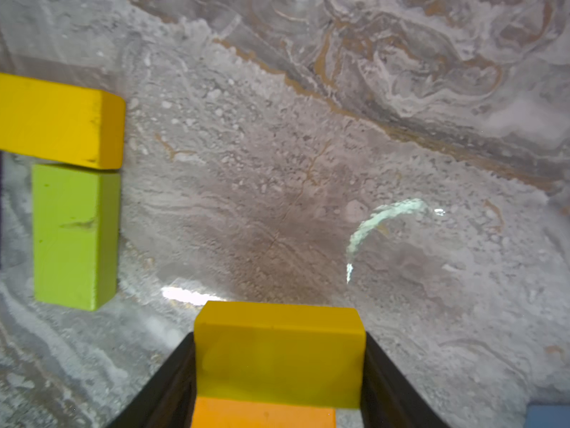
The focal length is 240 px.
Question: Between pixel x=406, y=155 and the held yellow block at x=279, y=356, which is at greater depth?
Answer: pixel x=406, y=155

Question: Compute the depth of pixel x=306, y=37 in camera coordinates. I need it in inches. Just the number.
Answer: 4.0

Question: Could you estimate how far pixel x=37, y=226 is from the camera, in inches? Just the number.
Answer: 4.0

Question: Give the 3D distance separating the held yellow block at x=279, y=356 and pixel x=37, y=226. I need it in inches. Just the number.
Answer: 4.6

